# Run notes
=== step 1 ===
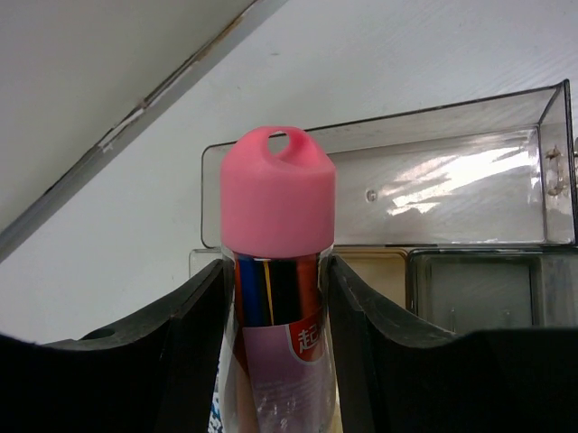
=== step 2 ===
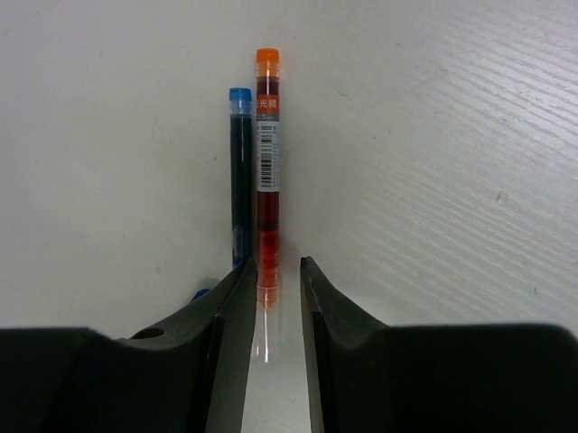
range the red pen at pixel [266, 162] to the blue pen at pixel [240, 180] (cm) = 1.4
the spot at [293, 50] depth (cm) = 14.6
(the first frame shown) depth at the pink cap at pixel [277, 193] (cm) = 11.0
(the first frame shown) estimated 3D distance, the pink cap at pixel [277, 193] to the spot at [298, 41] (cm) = 24.8
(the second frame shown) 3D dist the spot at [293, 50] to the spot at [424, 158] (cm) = 6.9
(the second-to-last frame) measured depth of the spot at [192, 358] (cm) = 9.3
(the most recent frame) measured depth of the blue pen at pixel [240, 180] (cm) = 15.0
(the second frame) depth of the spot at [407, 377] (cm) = 3.1
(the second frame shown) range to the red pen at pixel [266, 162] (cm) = 14.7
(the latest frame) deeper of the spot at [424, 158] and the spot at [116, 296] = spot at [116, 296]
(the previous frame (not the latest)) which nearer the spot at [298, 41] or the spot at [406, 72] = spot at [406, 72]
